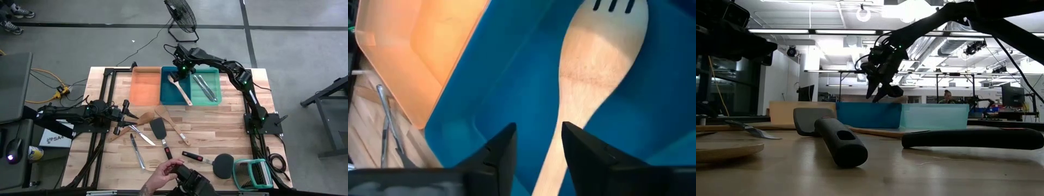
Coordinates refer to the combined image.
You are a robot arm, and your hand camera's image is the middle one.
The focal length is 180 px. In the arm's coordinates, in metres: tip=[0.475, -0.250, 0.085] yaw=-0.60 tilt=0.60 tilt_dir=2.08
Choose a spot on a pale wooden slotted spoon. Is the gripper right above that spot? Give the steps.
Pale wooden slotted spoon: pixel (595, 71)
Going straight down, the gripper lands at: (563, 116)
Gap right in the image ~ 0.023 m
Gap up in the image ~ 0.036 m
Image right, in the arm's axes = (cos(yaw), sin(yaw)) = (cos(-0.60), sin(-0.60)) = (0.825, -0.565)
Image up, in the arm's axes = (-sin(yaw), cos(yaw)) = (0.565, 0.825)
Move = gap right * image right + gap up * image up = 0.023 * (0.825, -0.565) + 0.036 * (0.565, 0.825) = (0.039, 0.017) m
New position = tip + move = (0.475, -0.250) + (0.039, 0.017) = (0.514, -0.233) m
Length of the move = sqrt(0.039**2 + 0.017**2) = 0.043 m
Lined up (within 0.02 m)? 0.043 >= 0.02, so no
